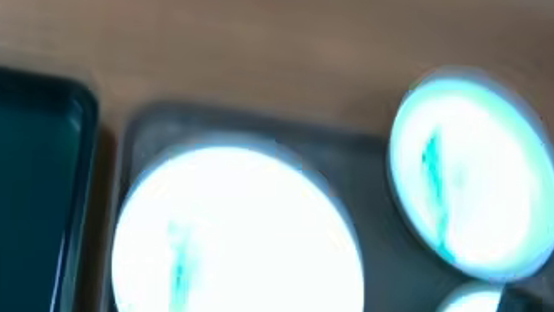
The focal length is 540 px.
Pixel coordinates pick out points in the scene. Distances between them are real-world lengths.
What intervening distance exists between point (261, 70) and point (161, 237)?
0.193m

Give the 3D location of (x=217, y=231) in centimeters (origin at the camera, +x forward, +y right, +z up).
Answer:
(40.4, -4.5, -5.5)

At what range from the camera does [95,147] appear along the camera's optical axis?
363 millimetres

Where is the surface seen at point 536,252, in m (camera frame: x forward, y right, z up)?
(0.507, 0.228, -0.085)

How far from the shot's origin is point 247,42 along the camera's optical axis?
50.8cm

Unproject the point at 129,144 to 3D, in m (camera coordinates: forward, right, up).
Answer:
(0.406, -0.113, 0.009)

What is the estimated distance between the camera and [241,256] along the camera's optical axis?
1.322 ft

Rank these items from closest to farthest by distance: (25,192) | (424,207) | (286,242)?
(25,192) < (286,242) < (424,207)

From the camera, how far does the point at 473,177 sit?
1.709 ft

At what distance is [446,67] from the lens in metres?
0.611

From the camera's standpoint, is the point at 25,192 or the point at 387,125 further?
the point at 387,125

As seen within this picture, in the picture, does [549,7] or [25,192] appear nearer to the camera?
[25,192]

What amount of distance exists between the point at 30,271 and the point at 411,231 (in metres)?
0.305

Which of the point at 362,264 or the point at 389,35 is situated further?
the point at 389,35

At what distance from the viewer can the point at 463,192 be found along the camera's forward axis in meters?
0.510

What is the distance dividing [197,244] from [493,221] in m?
0.278

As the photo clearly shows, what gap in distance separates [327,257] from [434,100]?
0.641 ft

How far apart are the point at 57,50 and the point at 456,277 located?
381 mm

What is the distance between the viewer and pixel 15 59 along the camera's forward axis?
1.312 feet

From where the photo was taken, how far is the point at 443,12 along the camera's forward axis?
25.90 inches

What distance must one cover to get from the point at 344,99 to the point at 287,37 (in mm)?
83

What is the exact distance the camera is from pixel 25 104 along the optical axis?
38.1cm

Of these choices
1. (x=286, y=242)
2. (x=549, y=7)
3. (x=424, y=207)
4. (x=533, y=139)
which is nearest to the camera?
(x=286, y=242)
